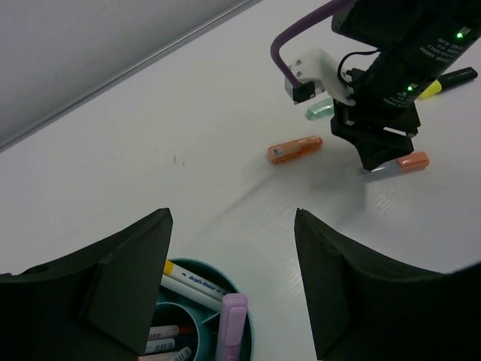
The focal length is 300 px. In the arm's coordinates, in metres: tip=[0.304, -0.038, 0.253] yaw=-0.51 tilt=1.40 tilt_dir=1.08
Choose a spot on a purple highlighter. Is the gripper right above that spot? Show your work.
Purple highlighter: at (231, 324)
Where the gripper would land: (266, 295)
Offset right in the image ≈ -0.024 m
Offset up in the image ≈ -0.039 m
Image right, in the arm's axes = (cos(yaw), sin(yaw)) = (cos(-0.51), sin(-0.51)) = (0.873, -0.488)
Image up, in the arm's axes = (-sin(yaw), cos(yaw)) = (0.488, 0.873)
Move = offset right × image right + offset up × image up = -0.024 × (0.873, -0.488) + (-0.039) × (0.488, 0.873) = (-0.040, -0.022) m
Target = tip + move = (0.304, -0.038) + (-0.040, -0.022) = (0.264, -0.060) m
Distance to move = √((-0.040)² + (-0.022)²) = 0.046 m
Lined up (within 0.02 m)? 0.046 ≥ 0.02, so no
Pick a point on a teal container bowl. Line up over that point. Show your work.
Teal container bowl: at (203, 265)
Where the gripper would land: (266, 295)
Offset right in the image ≈ -0.054 m
Offset up in the image ≈ 0.015 m
Image right, in the arm's axes = (cos(yaw), sin(yaw)) = (cos(-0.51), sin(-0.51)) = (0.873, -0.488)
Image up, in the arm's axes = (-sin(yaw), cos(yaw)) = (0.488, 0.873)
Move = offset right × image right + offset up × image up = -0.054 × (0.873, -0.488) + 0.015 × (0.488, 0.873) = (-0.040, 0.039) m
Target = tip + move = (0.304, -0.038) + (-0.040, 0.039) = (0.264, 0.001) m
Distance to move = √((-0.040)² + 0.039²) = 0.056 m
Lined up before the move (within 0.02 m)? 0.056 ≥ 0.02, so no
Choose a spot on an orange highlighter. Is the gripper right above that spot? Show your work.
Orange highlighter: at (294, 149)
Where the gripper would land: (266, 295)
Offset right in the image ≈ 0.055 m
Offset up in the image ≈ 0.201 m
Image right, in the arm's axes = (cos(yaw), sin(yaw)) = (cos(-0.51), sin(-0.51)) = (0.873, -0.488)
Image up, in the arm's axes = (-sin(yaw), cos(yaw)) = (0.488, 0.873)
Move = offset right × image right + offset up × image up = 0.055 × (0.873, -0.488) + 0.201 × (0.488, 0.873) = (0.146, 0.149) m
Target = tip + move = (0.304, -0.038) + (0.146, 0.149) = (0.450, 0.111) m
Distance to move = √(0.146² + 0.149²) = 0.209 m
Lined up (within 0.02 m)? 0.209 ≥ 0.02, so no
